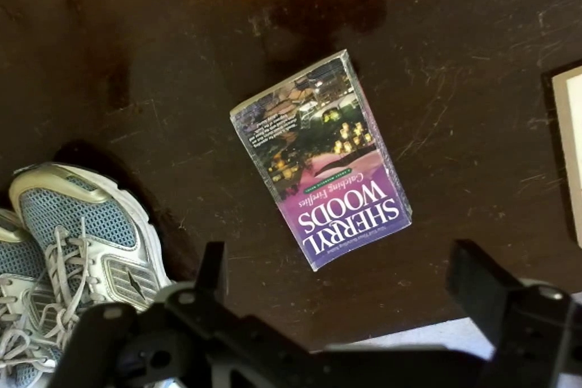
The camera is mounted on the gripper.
* **grip width for the book seen at <306, 127> (cm):** 10.8
* **the book seen at <306, 127> length estimate (cm):** 17.1
